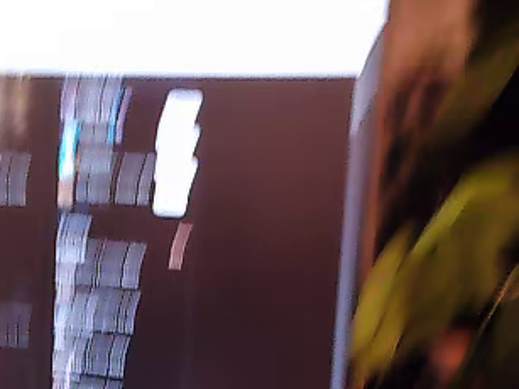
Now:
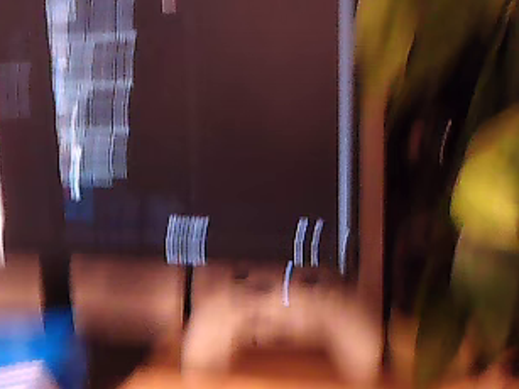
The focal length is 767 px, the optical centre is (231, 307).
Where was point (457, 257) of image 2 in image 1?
out of view
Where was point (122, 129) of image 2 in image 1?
[117, 375]
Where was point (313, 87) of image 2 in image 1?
[308, 368]
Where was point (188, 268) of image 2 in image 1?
out of view
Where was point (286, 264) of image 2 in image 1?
out of view
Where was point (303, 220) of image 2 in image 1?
out of view
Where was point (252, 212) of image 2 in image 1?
out of view
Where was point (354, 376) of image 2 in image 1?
out of view
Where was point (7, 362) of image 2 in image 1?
out of view
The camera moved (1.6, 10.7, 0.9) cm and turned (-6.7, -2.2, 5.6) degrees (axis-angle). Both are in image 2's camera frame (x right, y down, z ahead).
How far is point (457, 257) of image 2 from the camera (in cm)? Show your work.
Match in image 1: out of view, so can't triangulate
Estimated depth ≈ 45.1 cm
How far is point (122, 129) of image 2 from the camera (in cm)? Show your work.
Match in image 1: (117, 375)
Lens distortion: small
Without the rotation = (117, 375) rotated by (6.7, 2.2, -5.6) degrees = (150, 294)
Disparity in y = 294 − 129 = 165 px
Pixels from centre = 294 − 307 = -13 px
Depth = (focal length × move down − pixels from centre × move ahead) / disparity = (767 × 10.7 − (-13) × 0.9) / 165 = (8206.9 − (-11.7)) / 165 = 8218.6 / 165 = 49.8 cm
